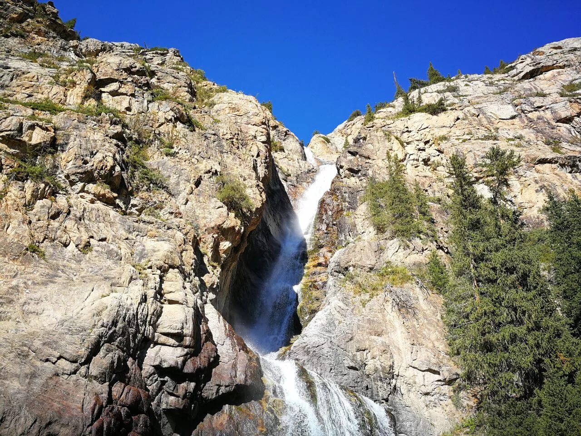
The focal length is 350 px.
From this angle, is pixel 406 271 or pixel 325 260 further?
pixel 325 260

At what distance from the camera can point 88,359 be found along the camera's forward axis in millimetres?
10031

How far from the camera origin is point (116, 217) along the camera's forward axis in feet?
50.8

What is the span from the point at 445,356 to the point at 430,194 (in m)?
15.3

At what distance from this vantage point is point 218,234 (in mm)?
19125

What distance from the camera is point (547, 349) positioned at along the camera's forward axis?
53.9 feet

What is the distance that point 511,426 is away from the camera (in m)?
15.9

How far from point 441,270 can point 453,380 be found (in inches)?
287

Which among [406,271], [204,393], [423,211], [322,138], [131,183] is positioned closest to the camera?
[204,393]

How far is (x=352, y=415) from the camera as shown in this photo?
1678 cm

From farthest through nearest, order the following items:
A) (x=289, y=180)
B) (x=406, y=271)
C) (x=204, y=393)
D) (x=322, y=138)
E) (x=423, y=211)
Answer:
(x=322, y=138) > (x=289, y=180) > (x=423, y=211) > (x=406, y=271) > (x=204, y=393)

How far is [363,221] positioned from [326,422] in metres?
16.7

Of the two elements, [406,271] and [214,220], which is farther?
[406,271]

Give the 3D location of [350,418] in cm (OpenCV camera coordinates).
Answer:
(289, 962, 1659)

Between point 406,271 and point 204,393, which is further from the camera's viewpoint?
point 406,271

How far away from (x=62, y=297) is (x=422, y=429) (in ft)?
57.4

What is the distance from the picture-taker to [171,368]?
12.3 m

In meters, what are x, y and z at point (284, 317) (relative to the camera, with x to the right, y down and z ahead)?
(-0.48, 7.87, 27.30)

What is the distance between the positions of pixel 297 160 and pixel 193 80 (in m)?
18.8

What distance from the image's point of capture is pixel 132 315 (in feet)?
38.8

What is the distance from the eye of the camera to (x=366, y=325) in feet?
68.8

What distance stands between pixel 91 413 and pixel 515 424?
1750cm

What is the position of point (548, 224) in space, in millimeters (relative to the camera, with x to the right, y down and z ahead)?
(19288, 459, 25875)
